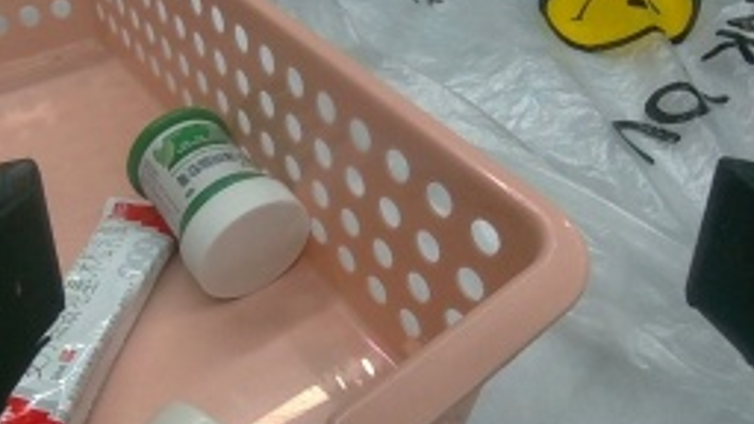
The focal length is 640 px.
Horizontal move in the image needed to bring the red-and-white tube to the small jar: right.
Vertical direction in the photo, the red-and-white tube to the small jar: up.
